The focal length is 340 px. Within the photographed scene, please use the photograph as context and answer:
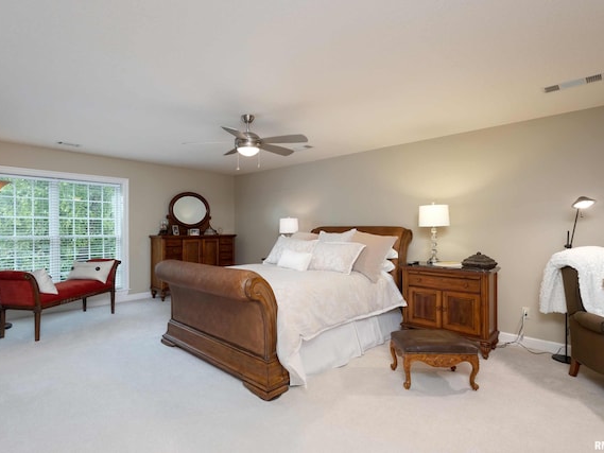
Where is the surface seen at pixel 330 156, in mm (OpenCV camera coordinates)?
(448, -1115, 5400)

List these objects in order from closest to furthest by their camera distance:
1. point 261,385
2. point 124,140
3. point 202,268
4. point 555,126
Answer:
point 261,385 < point 202,268 < point 555,126 < point 124,140

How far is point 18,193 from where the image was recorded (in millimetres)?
4581

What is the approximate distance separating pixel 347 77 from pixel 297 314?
6.30 ft

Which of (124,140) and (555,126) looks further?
(124,140)

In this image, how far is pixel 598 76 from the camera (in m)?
2.69

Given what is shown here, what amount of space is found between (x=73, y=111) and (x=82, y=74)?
98cm

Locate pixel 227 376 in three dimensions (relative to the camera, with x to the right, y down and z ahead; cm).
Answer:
(-63, 127, 285)

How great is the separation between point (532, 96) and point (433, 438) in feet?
9.48

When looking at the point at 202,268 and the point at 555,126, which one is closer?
the point at 202,268

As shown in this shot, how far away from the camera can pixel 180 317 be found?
353cm

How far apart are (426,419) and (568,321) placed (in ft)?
6.29

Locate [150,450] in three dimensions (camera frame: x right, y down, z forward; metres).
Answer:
(-0.86, 1.27, 1.88)

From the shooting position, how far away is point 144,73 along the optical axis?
98.4 inches

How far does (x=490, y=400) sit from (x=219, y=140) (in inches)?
154

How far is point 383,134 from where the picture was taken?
4.18 m

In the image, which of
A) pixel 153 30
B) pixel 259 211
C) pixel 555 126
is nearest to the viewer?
pixel 153 30

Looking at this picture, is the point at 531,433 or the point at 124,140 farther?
the point at 124,140

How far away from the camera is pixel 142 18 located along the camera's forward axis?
1.84 meters

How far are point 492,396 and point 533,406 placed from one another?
0.25 metres

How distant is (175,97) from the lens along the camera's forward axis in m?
2.96

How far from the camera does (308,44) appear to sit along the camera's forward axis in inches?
84.4

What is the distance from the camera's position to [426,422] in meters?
2.21
